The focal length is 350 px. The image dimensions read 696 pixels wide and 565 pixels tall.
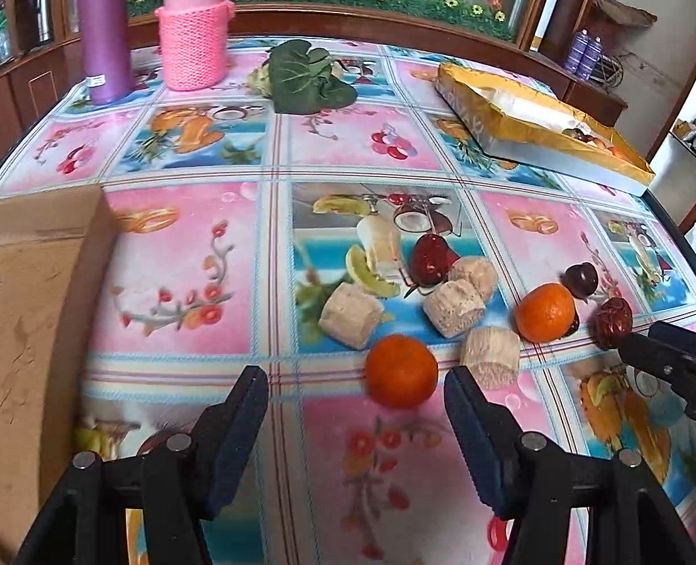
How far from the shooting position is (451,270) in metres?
0.185

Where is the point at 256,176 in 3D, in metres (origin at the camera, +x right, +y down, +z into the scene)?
(-0.065, -0.075, 0.235)

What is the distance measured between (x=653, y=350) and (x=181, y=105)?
44.1 cm

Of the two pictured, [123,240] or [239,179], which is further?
[239,179]

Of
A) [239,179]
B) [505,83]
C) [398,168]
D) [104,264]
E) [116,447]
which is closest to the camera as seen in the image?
[116,447]

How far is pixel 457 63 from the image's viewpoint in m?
0.461

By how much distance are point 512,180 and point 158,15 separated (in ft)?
1.356

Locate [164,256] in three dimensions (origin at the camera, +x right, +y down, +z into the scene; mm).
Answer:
(-107, -15, 182)

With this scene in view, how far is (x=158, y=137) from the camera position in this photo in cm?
25.8

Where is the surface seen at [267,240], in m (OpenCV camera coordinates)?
(-0.047, -0.025, 0.200)

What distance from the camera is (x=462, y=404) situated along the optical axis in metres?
0.091

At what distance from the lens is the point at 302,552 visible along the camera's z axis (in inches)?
4.12

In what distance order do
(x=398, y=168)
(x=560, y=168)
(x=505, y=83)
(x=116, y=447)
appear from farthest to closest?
(x=505, y=83), (x=560, y=168), (x=398, y=168), (x=116, y=447)

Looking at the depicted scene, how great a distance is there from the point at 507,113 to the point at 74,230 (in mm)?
493

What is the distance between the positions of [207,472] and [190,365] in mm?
90

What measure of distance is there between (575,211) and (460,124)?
0.161 m

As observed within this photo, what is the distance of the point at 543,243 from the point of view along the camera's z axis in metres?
0.239

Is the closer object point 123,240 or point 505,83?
point 123,240

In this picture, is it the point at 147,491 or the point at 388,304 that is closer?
the point at 147,491

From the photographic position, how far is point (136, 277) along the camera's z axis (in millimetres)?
172

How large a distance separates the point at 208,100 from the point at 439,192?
255 mm

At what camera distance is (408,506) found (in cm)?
12.2

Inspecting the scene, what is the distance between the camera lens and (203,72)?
0.312 meters
